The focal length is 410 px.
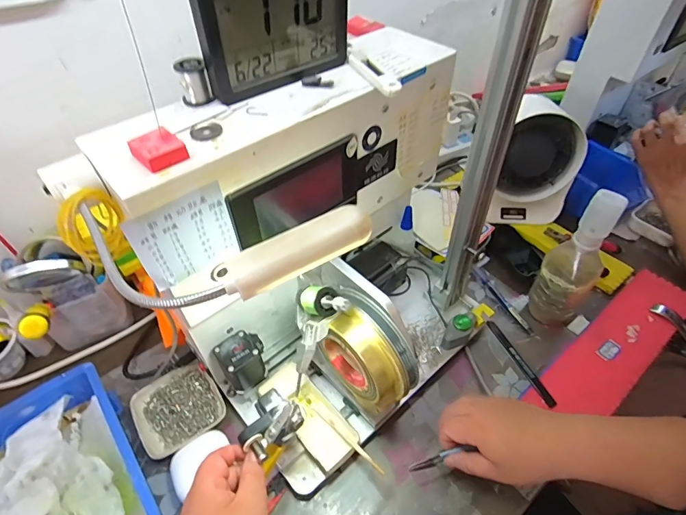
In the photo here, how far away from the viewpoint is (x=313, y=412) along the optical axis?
0.493 metres

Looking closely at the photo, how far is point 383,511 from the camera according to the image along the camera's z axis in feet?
1.453

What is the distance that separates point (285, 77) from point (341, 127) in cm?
6.8

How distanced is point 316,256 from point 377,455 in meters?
0.350

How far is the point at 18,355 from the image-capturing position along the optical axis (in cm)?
56.1

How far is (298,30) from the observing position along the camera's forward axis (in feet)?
1.141

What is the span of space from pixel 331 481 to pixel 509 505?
0.195m

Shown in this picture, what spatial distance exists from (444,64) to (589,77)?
46.2 centimetres

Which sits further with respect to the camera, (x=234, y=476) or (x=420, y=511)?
(x=420, y=511)

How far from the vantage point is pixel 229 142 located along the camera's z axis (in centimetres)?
30.9

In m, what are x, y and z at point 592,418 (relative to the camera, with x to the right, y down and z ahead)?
(0.240, 0.155, 0.393)

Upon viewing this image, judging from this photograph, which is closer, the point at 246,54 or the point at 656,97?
the point at 246,54

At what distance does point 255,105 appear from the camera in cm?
34.6

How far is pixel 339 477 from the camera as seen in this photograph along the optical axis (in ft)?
1.534

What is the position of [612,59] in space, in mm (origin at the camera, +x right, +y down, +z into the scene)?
(443, -325, 673)

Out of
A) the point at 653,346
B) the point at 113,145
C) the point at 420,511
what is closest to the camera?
the point at 113,145

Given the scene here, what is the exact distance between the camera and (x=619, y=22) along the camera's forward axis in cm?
62.3

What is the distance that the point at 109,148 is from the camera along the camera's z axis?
0.305m

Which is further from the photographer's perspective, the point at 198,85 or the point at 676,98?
the point at 676,98

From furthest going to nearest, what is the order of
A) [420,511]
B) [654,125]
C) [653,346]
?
[654,125]
[653,346]
[420,511]

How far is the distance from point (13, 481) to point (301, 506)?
0.949 ft

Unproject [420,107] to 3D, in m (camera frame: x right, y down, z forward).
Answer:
(0.081, -0.157, 0.429)

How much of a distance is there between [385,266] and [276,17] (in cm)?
29.8
